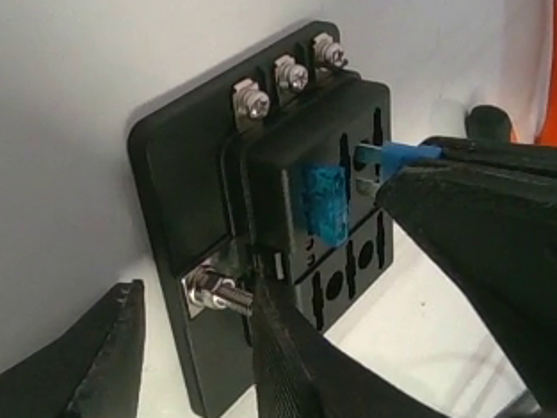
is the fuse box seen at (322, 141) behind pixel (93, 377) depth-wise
Yes.

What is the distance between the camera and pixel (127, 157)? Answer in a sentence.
The distance between the lens and pixel (127, 157) is 13.9 cm.

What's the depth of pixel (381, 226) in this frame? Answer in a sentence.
Pixel (381, 226) appears at a camera distance of 19.4 cm.

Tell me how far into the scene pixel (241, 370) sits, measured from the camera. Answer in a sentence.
In this image, the depth of pixel (241, 370) is roughly 18.3 cm.

